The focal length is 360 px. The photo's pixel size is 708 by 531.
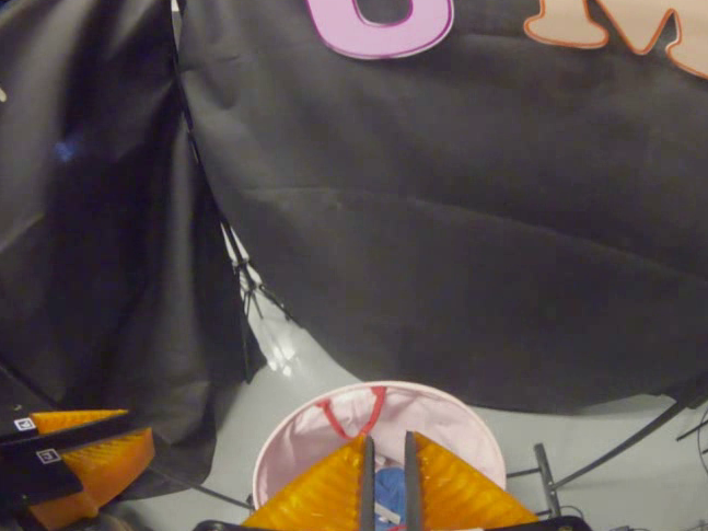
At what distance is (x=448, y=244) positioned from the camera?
559mm

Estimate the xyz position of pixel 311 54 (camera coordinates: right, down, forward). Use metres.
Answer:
(-0.080, -0.408, 0.486)

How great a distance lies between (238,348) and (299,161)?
57.4cm

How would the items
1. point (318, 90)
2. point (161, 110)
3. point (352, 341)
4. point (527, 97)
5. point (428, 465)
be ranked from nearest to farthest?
point (428, 465)
point (527, 97)
point (318, 90)
point (161, 110)
point (352, 341)

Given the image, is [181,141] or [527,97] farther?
[181,141]

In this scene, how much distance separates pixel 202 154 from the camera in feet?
2.204

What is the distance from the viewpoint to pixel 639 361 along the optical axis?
1.578 ft

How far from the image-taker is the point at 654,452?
0.503m

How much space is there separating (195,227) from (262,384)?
1.674 feet

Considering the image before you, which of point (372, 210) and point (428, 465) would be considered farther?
point (372, 210)

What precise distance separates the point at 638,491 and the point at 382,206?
3.187 ft

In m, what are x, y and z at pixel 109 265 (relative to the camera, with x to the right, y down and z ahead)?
(-0.511, -0.015, 0.598)

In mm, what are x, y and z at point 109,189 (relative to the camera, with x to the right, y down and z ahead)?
(-478, -180, 544)

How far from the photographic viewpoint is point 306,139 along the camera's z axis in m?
0.574

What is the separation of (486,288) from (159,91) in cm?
80.1

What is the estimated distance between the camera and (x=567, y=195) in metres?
0.418

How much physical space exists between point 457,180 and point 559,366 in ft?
1.492

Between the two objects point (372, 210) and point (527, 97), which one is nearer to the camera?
point (527, 97)

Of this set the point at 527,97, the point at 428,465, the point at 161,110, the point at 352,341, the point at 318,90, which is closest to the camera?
the point at 428,465

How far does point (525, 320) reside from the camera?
22.09 inches

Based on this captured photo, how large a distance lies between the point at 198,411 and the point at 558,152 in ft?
3.366

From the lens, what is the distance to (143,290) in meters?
0.703

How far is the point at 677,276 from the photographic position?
36.2 centimetres
